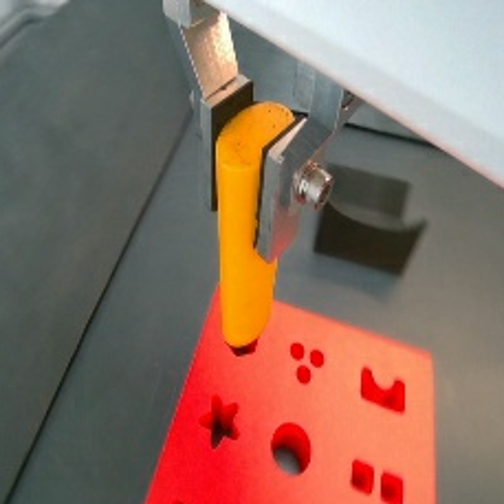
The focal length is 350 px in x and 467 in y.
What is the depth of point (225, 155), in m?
0.125
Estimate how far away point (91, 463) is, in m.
0.346
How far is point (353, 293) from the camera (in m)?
0.439
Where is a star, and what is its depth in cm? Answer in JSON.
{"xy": [221, 423], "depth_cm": 34.4}
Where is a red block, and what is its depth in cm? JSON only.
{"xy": [313, 445], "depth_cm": 30.4}
